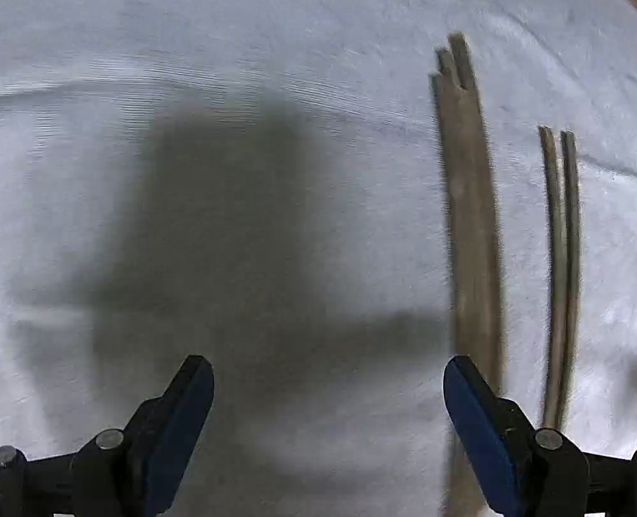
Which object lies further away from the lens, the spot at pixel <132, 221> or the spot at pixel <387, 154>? The spot at pixel <387, 154> is farther.
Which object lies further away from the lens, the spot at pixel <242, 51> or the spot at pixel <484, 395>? The spot at pixel <242, 51> is farther.
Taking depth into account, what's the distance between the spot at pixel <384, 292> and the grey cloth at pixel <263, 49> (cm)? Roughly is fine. Best guess: 13 centimeters.
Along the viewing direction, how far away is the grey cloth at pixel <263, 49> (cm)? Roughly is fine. Roughly 17 centimeters from the viewpoint.
